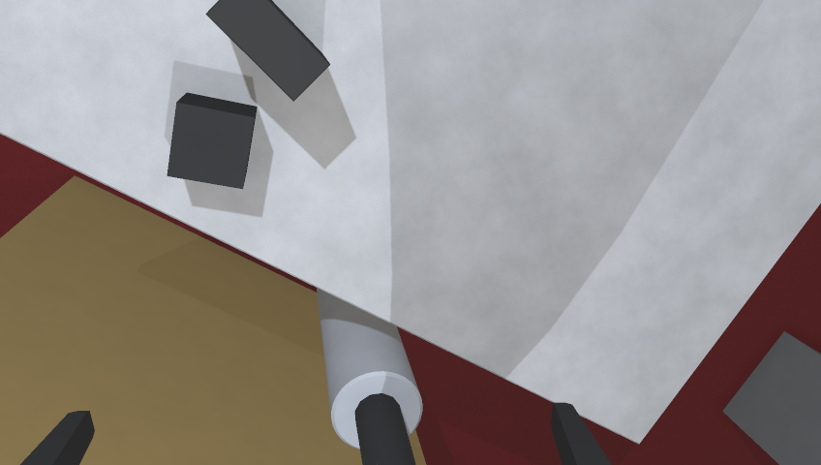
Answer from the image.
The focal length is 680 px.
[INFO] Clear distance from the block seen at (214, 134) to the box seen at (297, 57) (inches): 1.3 in
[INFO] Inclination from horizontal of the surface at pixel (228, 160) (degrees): 0°
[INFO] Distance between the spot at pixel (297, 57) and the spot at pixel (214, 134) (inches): 4.0 in
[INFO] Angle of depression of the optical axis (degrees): 69°
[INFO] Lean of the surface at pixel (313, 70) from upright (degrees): 90°
